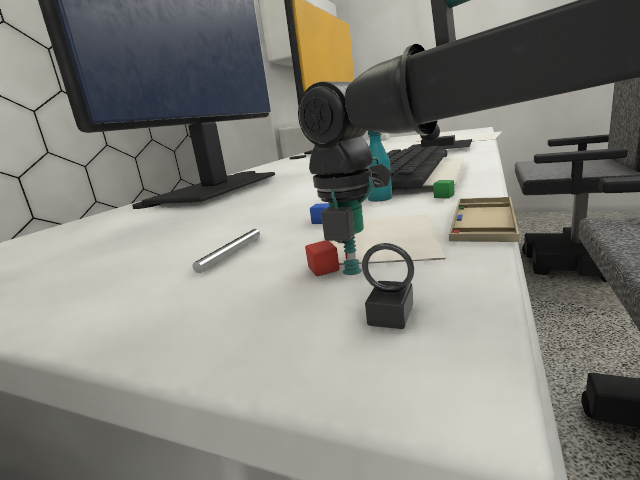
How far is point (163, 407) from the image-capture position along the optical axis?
306 mm

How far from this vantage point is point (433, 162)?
107.7 centimetres

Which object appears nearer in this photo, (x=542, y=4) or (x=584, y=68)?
(x=584, y=68)

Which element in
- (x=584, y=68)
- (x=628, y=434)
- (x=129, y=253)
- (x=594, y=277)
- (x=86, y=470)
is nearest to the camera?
(x=584, y=68)

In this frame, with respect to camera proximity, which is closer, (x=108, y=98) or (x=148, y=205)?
(x=108, y=98)

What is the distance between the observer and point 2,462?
669mm

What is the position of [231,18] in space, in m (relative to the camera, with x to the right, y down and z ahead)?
(-0.313, -0.784, 1.329)

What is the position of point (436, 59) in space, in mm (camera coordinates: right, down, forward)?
(99, -154, 320)

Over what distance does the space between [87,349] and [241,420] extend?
8.21 inches

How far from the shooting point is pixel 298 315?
15.39 inches

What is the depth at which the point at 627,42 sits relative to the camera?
0.250 metres

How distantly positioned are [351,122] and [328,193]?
0.084 meters

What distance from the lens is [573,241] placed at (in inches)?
83.90

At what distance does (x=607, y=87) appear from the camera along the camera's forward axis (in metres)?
2.751

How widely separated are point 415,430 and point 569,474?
109.3 cm

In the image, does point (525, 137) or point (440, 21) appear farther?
point (525, 137)

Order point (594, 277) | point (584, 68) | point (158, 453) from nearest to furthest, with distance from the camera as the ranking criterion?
point (584, 68), point (158, 453), point (594, 277)

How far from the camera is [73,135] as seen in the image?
3.072 m

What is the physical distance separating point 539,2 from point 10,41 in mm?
3811

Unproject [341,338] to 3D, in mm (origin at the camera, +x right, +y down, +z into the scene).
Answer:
(19, 89, 340)

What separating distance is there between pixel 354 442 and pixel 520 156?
340.7 centimetres

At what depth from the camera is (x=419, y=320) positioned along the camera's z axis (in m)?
0.352

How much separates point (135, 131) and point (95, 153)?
50.0cm
